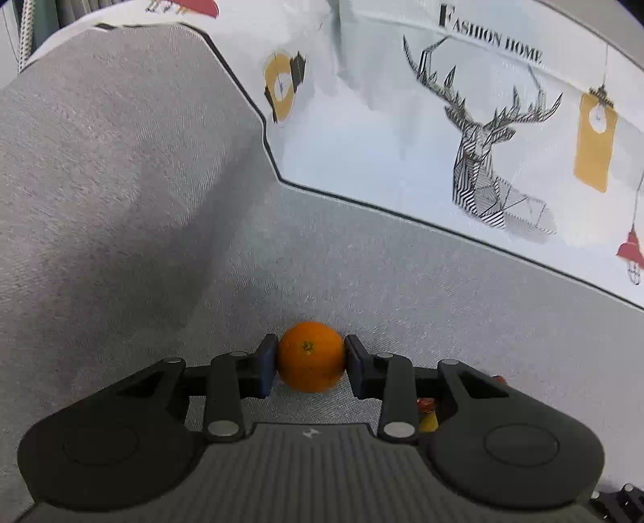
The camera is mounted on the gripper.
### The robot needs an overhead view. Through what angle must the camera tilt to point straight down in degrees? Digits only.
31

